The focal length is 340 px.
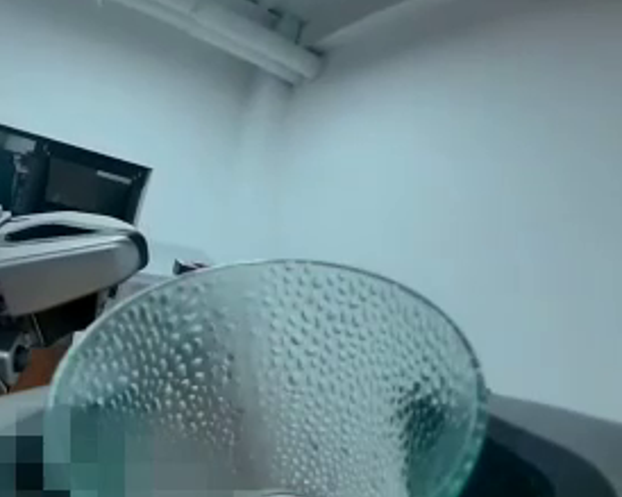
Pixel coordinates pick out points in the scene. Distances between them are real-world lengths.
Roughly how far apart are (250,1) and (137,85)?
110.3 cm

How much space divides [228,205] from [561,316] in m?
2.34

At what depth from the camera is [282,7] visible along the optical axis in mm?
2291

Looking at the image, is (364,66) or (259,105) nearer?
(364,66)

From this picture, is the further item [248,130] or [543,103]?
[248,130]

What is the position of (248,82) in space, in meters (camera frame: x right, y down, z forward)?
(-0.496, -1.363, 2.592)

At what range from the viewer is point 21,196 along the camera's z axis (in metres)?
2.10

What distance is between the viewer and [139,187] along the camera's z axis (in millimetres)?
2436

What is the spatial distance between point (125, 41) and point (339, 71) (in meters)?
1.58

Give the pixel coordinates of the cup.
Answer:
(269, 402)

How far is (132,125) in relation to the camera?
7.302ft

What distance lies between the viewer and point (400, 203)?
1501 millimetres

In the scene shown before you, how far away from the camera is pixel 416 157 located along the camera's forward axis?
4.787 ft

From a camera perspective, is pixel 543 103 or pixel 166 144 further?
pixel 166 144

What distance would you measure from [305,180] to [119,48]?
1.69 metres

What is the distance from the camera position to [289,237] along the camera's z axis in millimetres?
2143

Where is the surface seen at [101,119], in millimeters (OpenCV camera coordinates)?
(-1509, -926, 2094)

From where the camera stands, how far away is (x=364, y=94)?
5.823ft
